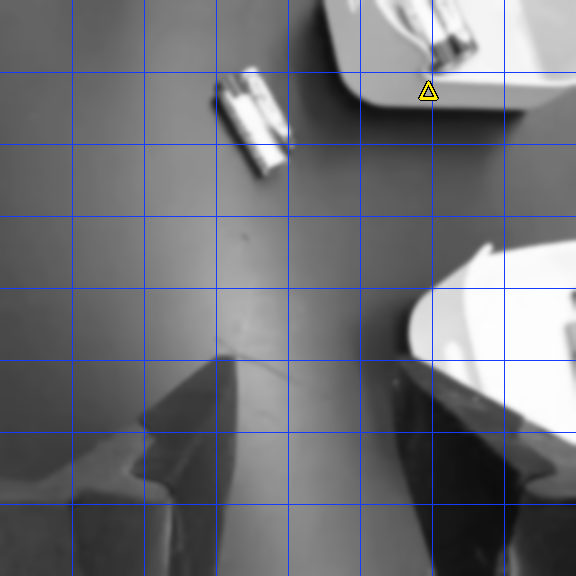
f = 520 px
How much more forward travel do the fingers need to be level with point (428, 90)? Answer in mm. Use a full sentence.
The approach depth from the fingertips to point (428, 90) is about 178 millimetres.
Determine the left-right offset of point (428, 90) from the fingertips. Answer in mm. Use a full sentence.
To be in line with point (428, 90), the fingertips should slide 73 millimetres to the right.
